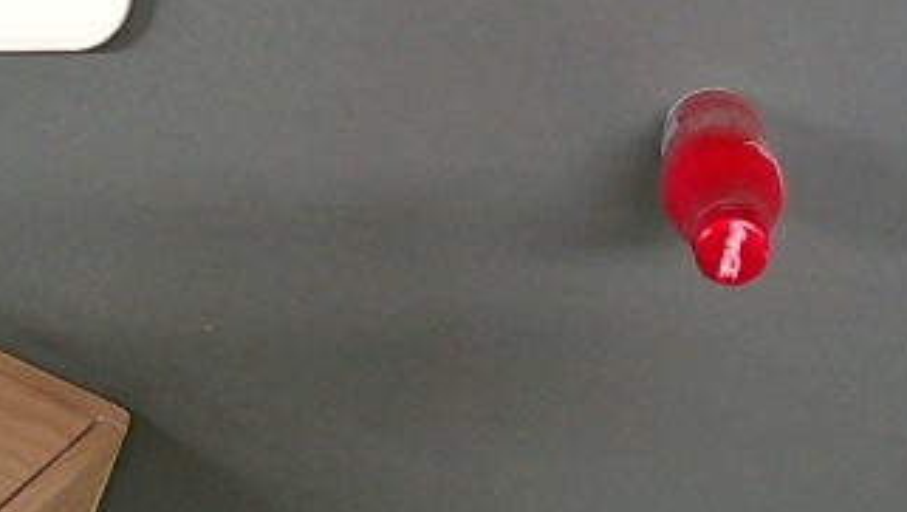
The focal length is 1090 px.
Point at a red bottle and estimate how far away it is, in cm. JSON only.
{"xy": [721, 199], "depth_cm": 41.3}
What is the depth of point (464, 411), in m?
0.629
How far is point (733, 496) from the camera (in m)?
0.632
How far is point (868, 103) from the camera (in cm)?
56.4
